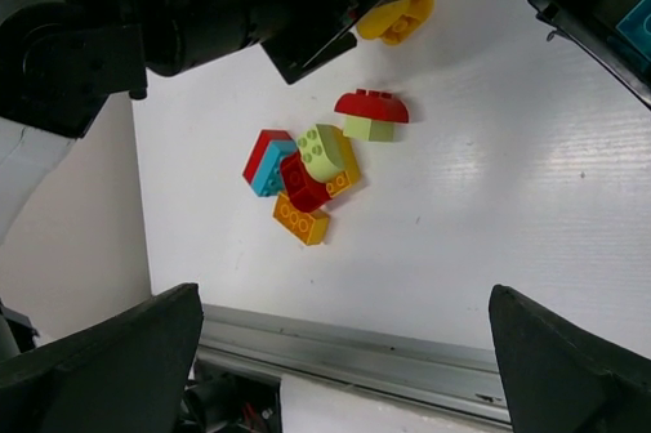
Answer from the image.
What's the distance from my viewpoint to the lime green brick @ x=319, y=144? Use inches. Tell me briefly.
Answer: Somewhere near 18.5 inches.
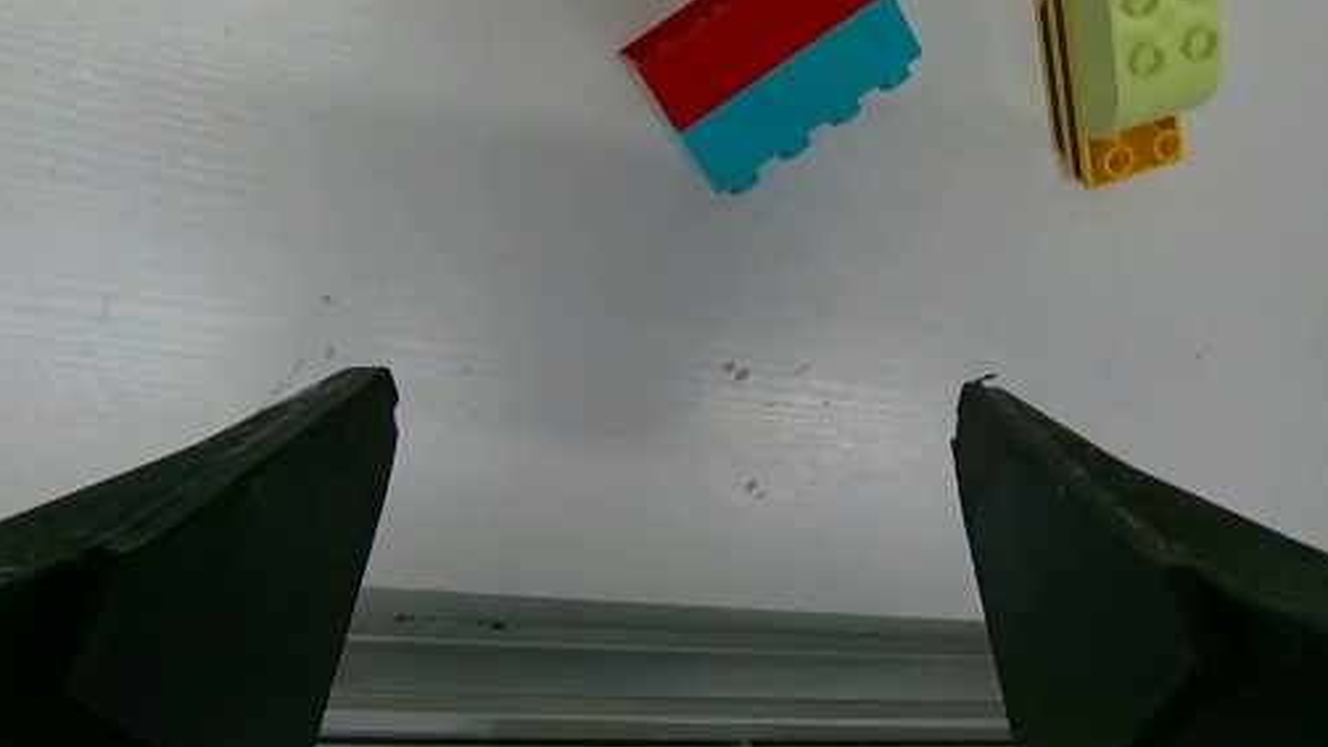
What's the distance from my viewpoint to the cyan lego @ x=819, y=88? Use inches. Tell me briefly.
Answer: Somewhere near 10.2 inches.
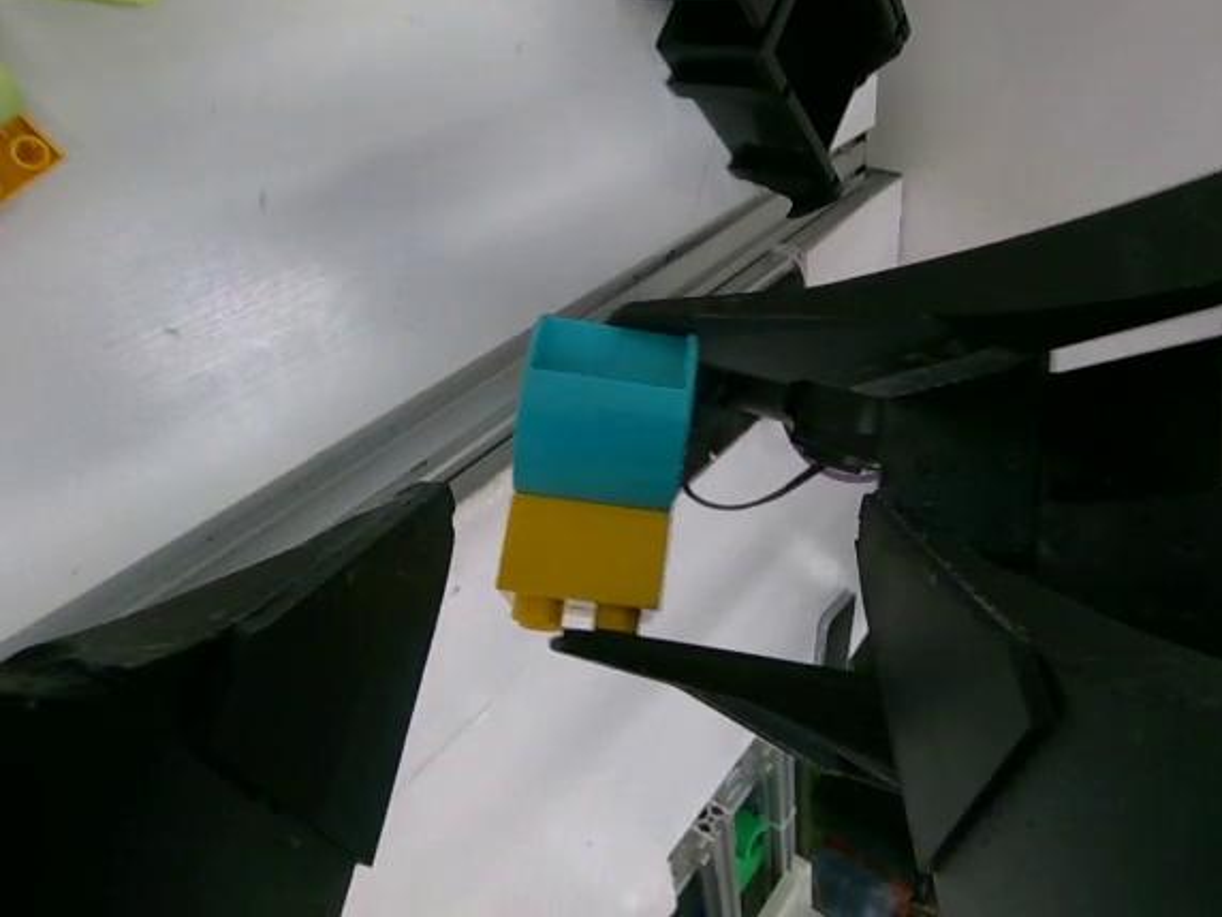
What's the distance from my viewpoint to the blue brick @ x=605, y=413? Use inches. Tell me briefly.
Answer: Somewhere near 6.2 inches.
